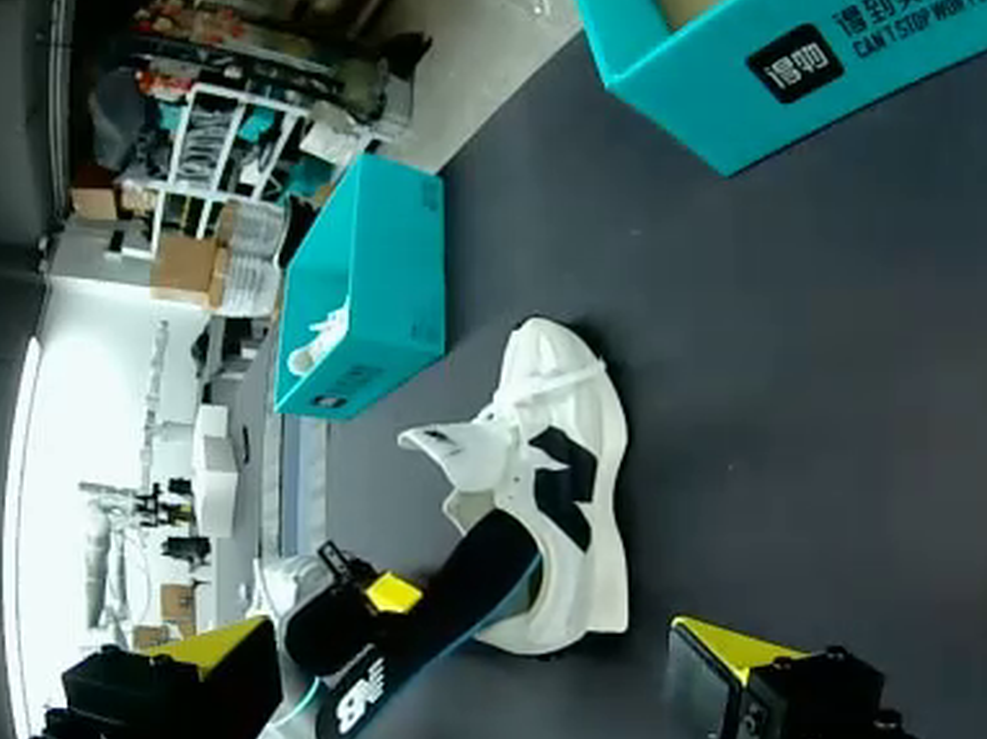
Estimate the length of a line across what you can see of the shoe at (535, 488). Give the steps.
Actual size ≈ 21.1 cm
Edge pixels: (496, 389), (593, 631)
Apparent size = sqrt((593 - 496)^2 + (631 - 389)^2) = 261 px
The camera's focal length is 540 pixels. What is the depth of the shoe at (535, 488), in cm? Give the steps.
Distance from the camera = focal length * actual size / apparent size = 540 * 21.1 / 261 = 43.7 cm
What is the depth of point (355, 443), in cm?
94.0
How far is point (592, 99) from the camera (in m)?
0.505
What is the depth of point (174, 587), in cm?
388.0
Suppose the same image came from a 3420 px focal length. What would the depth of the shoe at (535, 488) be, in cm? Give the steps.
Distance from the camera = focal length * actual size / apparent size = 3420 * 21.1 / 261 = 276.5 cm
